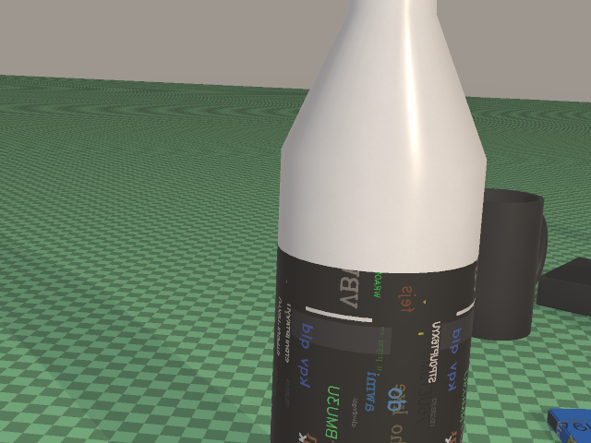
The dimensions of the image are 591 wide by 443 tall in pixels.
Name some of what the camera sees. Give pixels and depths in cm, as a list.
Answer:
- mug (509,264): 65.7 cm

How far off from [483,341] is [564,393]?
104 mm

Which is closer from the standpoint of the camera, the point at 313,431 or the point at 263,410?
the point at 313,431

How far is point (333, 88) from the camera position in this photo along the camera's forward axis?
287 millimetres

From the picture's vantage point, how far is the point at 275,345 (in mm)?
318

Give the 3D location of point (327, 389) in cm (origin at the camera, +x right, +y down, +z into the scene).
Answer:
(1.1, 5.9, 29.4)

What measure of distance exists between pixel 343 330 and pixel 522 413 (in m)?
0.290

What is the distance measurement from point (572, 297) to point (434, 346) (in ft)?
1.645

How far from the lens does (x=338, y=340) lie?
0.947 ft

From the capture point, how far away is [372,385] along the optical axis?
0.289 metres

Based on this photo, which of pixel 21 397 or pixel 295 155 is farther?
pixel 21 397

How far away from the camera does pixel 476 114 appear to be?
3.294 metres

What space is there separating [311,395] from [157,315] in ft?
1.369

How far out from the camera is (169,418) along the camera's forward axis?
1.657 ft

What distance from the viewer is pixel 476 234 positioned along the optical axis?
29.9 cm

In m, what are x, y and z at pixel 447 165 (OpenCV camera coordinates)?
(0.051, -0.019, 0.278)

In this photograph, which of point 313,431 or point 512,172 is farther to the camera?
point 512,172

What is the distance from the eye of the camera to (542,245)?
72.8 cm
